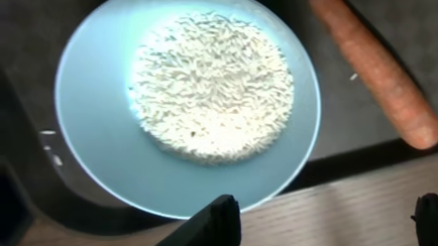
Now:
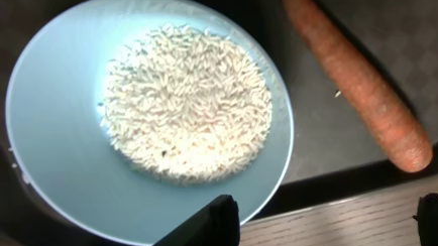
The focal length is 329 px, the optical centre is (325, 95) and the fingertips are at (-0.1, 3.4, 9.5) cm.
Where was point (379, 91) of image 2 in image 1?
[395, 74]
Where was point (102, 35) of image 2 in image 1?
[135, 24]
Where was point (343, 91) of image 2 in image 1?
[360, 73]
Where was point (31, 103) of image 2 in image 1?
[76, 87]
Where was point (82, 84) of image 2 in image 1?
[115, 70]
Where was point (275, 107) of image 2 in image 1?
[296, 89]
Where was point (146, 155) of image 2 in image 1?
[176, 136]
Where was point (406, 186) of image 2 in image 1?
[415, 163]
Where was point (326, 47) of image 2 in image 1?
[346, 33]
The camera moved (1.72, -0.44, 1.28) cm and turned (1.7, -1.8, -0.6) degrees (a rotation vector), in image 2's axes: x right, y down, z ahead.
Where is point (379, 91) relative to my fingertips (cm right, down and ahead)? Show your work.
Match in image 1: (395, 74)
Lens distortion: small
Without the rotation = (395, 74) rotated by (-1.7, 1.8, 0.6) degrees = (406, 84)
Shift in x = 406 - 379 = 27 px
Pixels from centre = 406 - 325 = 81 px
Depth = (focal length · move right - pixels from centre · move ahead) / shift = (329 · 1.72 - 81 · 1.28) / 27 = (565.88 - 103.68) / 27 = 462.2 / 27 = 17.1 cm
Right of the camera = (x - centre x) · depth / focal length = (379 - 325) · 17.1 / 329 = 2.8 cm
Down from the camera = (y - centre y) · depth / focal length = (91 - 95) · 17.1 / 329 = -0.2 cm
From the fingertips = (right, down, depth) - fingertips = (2.8, -0.2, 17.1) - (-0.1, 3.4, 9.5) = (2.9, -3.6, 7.6) cm
Between the fingers? no
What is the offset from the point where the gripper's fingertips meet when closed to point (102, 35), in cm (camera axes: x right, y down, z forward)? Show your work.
Match in image 1: (135, 24)
Lens distortion: small
Without the rotation = (135, 24) rotated by (-1.7, 1.8, 0.6) degrees = (150, 33)
Shift in x = 150 - 102 = 48 px
Pixels from centre = 150 - 325 = -175 px
Depth = (focal length · move right - pixels from centre · move ahead) / shift = (329 · 1.72 - (-175) · 1.28) / 48 = (565.88 - (-224)) / 48 = 789.88 / 48 = 16.5 cm
Right of the camera = (x - centre x) · depth / focal length = (102 - 325) · 16.5 / 329 = -11.2 cm
Down from the camera = (y - centre y) · depth / focal length = (35 - 95) · 16.5 / 329 = -3.0 cm
From the fingertips = (right, down, depth) - fingertips = (-11.2, -3.0, 16.5) - (-0.1, 3.4, 9.5) = (-11.1, -6.4, 7.0) cm
Between the fingers? no
